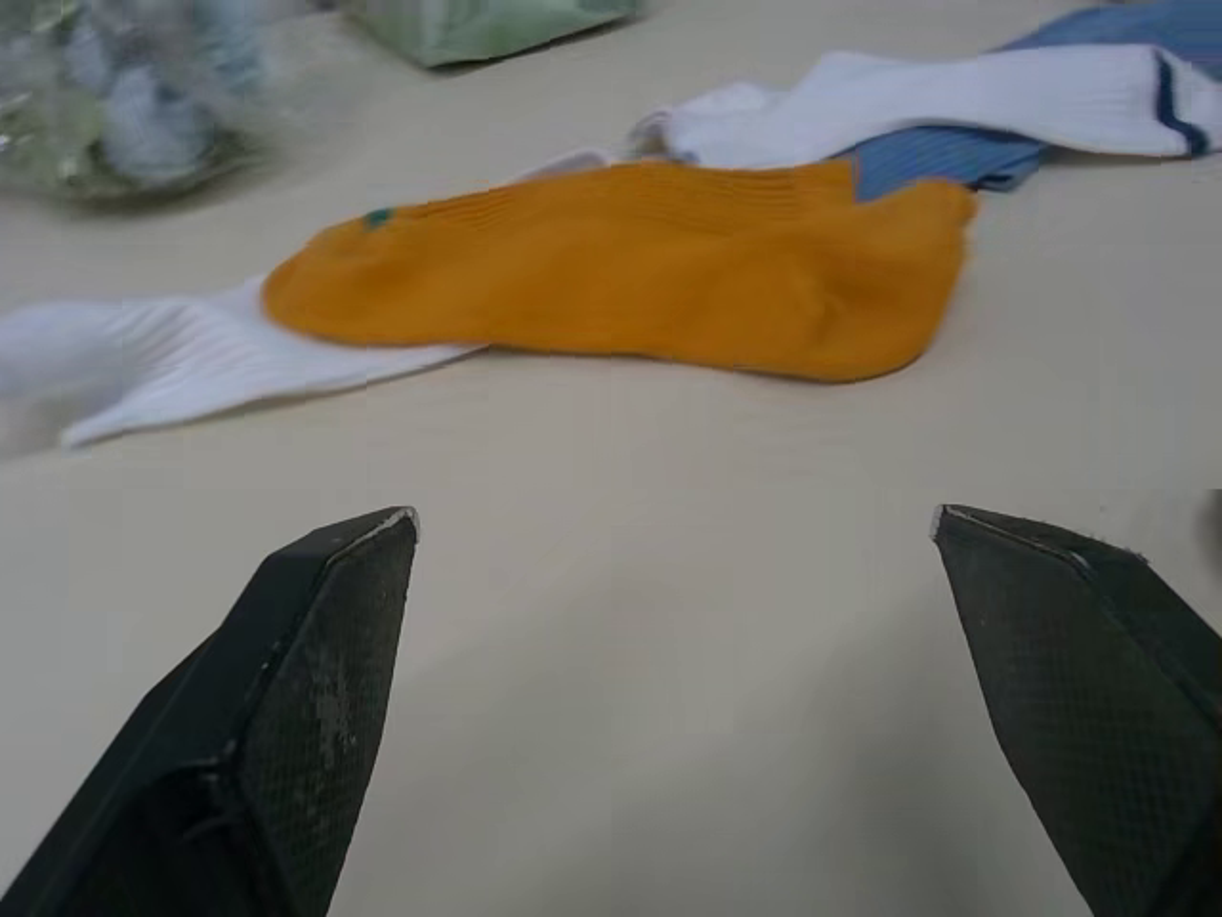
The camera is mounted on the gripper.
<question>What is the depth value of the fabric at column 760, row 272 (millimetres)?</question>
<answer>205 millimetres</answer>
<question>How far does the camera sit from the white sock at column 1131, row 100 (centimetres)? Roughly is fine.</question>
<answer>26 centimetres</answer>
